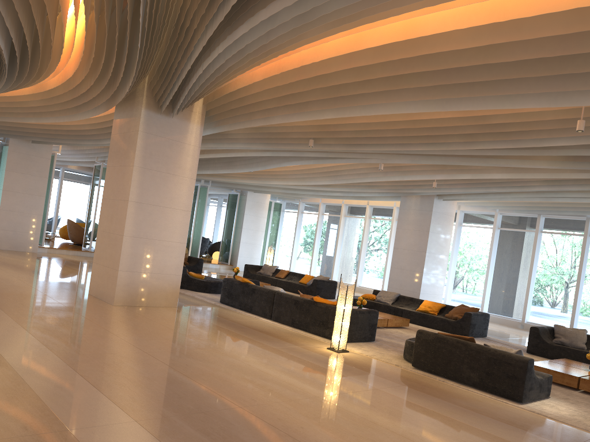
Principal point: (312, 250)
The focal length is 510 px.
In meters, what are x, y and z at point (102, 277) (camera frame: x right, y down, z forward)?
(-3.92, 0.51, 9.52)

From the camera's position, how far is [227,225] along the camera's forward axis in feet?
75.1

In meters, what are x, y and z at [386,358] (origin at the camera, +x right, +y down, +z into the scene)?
(1.15, 1.67, 7.89)

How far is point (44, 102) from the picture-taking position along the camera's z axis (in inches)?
441

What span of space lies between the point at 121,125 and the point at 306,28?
18.2 ft

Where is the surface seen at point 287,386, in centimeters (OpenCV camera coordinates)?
(-28, 149, 559)

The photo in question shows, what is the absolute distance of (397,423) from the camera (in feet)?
16.0

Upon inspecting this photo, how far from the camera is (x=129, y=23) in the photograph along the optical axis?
571cm

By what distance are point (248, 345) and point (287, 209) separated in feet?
56.8

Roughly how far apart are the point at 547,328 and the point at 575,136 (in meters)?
4.96

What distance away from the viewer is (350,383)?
20.1 feet

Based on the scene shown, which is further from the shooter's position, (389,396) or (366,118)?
(366,118)

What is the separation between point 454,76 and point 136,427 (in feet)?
16.2

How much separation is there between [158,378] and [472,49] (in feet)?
15.8

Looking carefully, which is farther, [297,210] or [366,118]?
[297,210]

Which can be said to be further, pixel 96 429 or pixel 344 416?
pixel 344 416

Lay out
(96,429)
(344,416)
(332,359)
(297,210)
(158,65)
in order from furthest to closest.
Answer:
(297,210)
(158,65)
(332,359)
(344,416)
(96,429)

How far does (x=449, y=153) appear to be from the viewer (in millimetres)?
8951

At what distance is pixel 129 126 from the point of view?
9325 mm

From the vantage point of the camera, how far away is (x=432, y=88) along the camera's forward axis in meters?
6.35

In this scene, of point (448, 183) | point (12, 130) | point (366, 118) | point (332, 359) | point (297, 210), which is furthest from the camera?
point (297, 210)

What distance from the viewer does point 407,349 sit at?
786 cm

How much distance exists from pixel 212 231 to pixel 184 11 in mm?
23838
